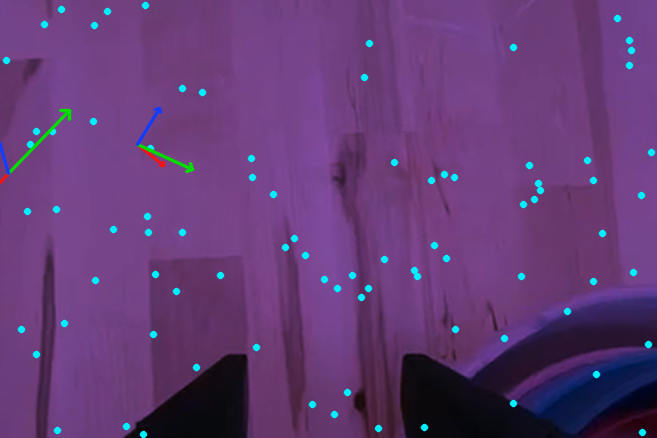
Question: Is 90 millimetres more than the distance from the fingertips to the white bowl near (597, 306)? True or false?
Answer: False

